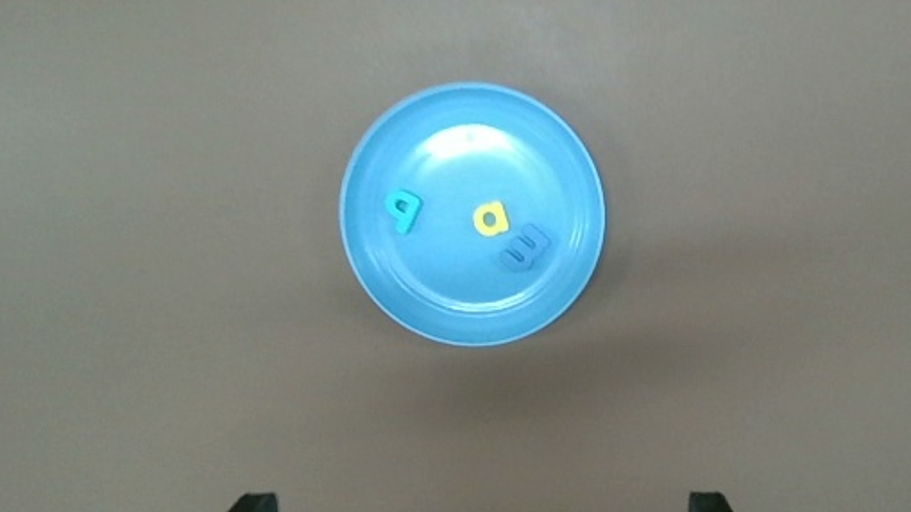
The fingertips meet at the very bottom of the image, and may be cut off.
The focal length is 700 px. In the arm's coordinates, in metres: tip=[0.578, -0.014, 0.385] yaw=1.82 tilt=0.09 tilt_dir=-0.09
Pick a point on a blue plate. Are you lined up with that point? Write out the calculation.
Blue plate: pixel (471, 188)
Going straight down, the gripper lands at: (531, 241)
Error right in the picture: about -0.045 m
Error up in the picture: about 0.040 m
Picture right, in the arm's axes = (cos(yaw), sin(yaw)) = (cos(1.82), sin(1.82)) = (-0.247, 0.969)
Picture up, in the arm's axes = (-sin(yaw), cos(yaw)) = (-0.969, -0.247)
Move = error right * picture right + error up * picture up = -0.045 * (-0.247, 0.969) + 0.040 * (-0.969, -0.247) = (-0.028, -0.053) m
Goal = tip + move = (0.578, -0.014) + (-0.028, -0.053) = (0.550, -0.067) m
Length of the move = sqrt((-0.028)^2 + (-0.053)^2) = 0.060 m
Lined up (within 0.02 m)? 0.060 >= 0.02, so no
